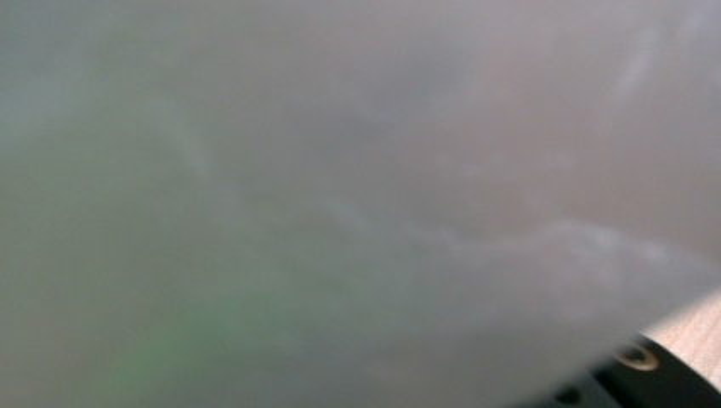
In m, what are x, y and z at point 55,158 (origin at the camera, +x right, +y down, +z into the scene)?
(-0.099, -0.015, 0.118)

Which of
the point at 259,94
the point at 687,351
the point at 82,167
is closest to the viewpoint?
the point at 687,351

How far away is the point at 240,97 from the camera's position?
0.175m

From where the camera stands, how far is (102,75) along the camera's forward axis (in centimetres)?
14.5

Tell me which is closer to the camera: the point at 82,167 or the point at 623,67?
the point at 82,167

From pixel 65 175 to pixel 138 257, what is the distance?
4.4 centimetres

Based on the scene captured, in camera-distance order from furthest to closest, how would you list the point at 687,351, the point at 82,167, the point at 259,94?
the point at 259,94
the point at 82,167
the point at 687,351

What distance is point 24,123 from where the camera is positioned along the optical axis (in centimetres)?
12.5

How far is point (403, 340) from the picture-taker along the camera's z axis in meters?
0.089

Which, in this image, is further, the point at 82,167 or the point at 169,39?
the point at 169,39

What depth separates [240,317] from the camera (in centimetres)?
9.1

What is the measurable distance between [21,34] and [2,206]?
12.7 centimetres

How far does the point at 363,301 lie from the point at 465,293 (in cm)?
2.6

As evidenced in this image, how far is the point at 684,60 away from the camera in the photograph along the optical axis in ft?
0.696

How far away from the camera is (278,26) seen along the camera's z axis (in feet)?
0.651

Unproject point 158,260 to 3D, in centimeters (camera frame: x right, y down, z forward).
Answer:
(-5.4, 1.5, 9.8)

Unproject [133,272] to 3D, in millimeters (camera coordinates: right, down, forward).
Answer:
(-59, 18, 95)

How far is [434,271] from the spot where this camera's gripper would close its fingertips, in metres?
0.020

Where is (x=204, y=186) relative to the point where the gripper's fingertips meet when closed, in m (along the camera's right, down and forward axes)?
(-0.060, -0.013, 0.006)

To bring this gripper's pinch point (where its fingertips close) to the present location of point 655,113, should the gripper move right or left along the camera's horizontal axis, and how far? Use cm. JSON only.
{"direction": "right", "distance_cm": 14.0}

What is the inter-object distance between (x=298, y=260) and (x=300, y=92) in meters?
0.102

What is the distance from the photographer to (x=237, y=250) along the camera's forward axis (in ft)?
0.338

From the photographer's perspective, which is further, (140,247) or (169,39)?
(169,39)

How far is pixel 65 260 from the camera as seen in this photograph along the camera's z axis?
0.313 ft

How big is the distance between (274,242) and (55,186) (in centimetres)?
7.0

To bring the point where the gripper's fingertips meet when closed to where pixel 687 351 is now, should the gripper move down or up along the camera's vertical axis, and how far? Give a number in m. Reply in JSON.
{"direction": "down", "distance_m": 0.025}

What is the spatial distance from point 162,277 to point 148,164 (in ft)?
0.153
